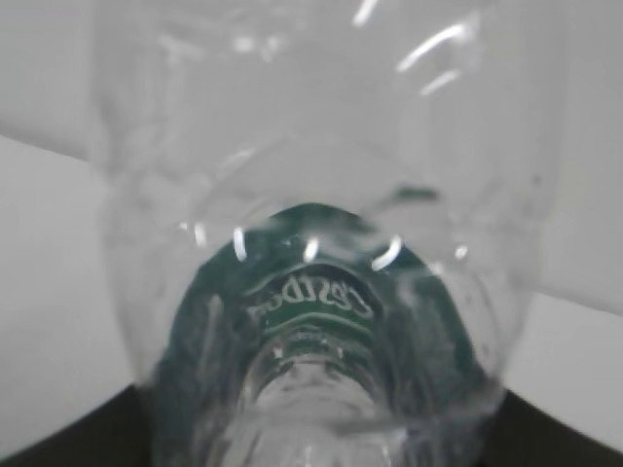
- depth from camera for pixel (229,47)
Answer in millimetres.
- 337 millimeters.
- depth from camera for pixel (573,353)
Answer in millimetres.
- 388 millimeters.
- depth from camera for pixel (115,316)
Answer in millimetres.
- 354 millimeters.
